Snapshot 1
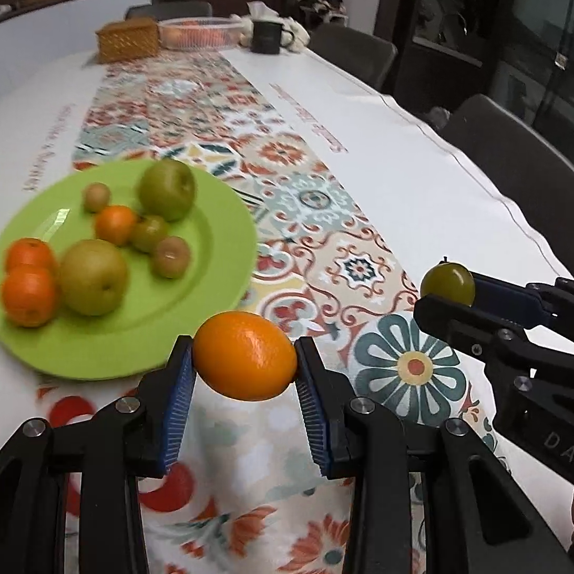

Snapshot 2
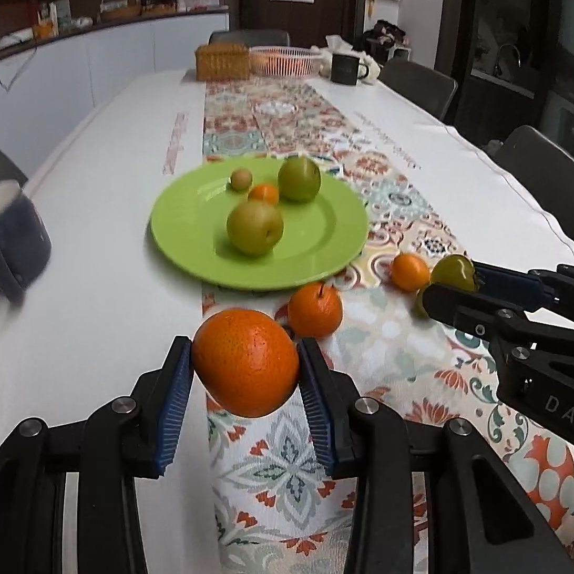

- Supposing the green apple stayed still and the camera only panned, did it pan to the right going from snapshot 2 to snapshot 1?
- yes
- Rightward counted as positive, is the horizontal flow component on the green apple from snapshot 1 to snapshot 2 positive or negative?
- positive
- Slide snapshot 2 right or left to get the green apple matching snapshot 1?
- left
